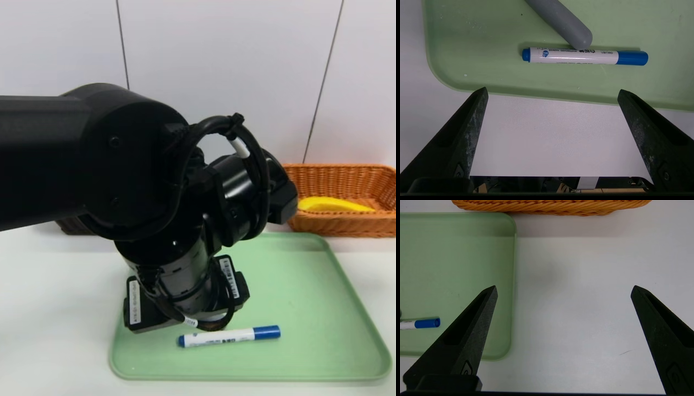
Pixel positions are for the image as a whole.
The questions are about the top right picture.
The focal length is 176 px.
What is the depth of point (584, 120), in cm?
24.6
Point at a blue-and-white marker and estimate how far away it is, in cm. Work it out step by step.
Position in the image: (572, 55)
Edges: (521, 54), (647, 58)
Apparent span = √((647 − 521)² + (58 − 54)²) = 126 px
Physical span ≈ 14.6 cm
Distance from the camera = focal length × physical span / apparent span = 176 × 14.6 / 126 = 20.4 cm
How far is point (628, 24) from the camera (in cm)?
19.9
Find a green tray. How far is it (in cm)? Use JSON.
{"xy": [474, 41], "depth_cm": 18.2}
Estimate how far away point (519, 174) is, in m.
0.27
